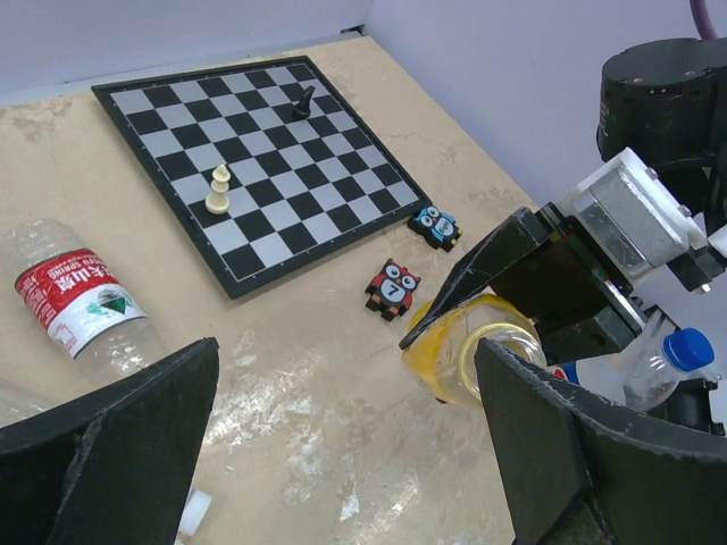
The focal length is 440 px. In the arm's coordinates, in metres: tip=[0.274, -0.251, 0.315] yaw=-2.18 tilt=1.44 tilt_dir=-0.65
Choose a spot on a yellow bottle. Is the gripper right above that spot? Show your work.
Yellow bottle: pixel (440, 357)
Going straight down, the gripper lands at: (241, 484)
Error right in the image ~ 0.061 m
Error up in the image ~ 0.024 m
Image right, in the arm's axes = (cos(yaw), sin(yaw)) = (cos(-2.18), sin(-2.18)) = (-0.572, -0.820)
Image up, in the arm's axes = (-sin(yaw), cos(yaw)) = (0.820, -0.572)
Move = error right * image right + error up * image up = 0.061 * (-0.572, -0.820) + 0.024 * (0.820, -0.572) = (-0.015, -0.064) m
New position = tip + move = (0.274, -0.251) + (-0.015, -0.064) = (0.259, -0.315) m
Length of the move = sqrt((-0.015)**2 + (-0.064)**2) = 0.066 m
Lined up (within 0.02 m)? 0.066 >= 0.02, so no
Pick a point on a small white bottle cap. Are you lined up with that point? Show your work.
Small white bottle cap: pixel (200, 500)
Going straight down, the gripper lands at: (241, 484)
Error right in the image ~ -0.033 m
Error up in the image ~ -0.018 m
Image right, in the arm's axes = (cos(yaw), sin(yaw)) = (cos(-2.18), sin(-2.18)) = (-0.572, -0.820)
Image up, in the arm's axes = (-sin(yaw), cos(yaw)) = (0.820, -0.572)
Move = error right * image right + error up * image up = -0.033 * (-0.572, -0.820) + (-0.018) * (0.820, -0.572) = (0.004, 0.037) m
New position = tip + move = (0.274, -0.251) + (0.004, 0.037) = (0.278, -0.214) m
Length of the move = sqrt(0.004**2 + 0.037**2) = 0.037 m
Lined up (within 0.02 m)? 0.037 >= 0.02, so no
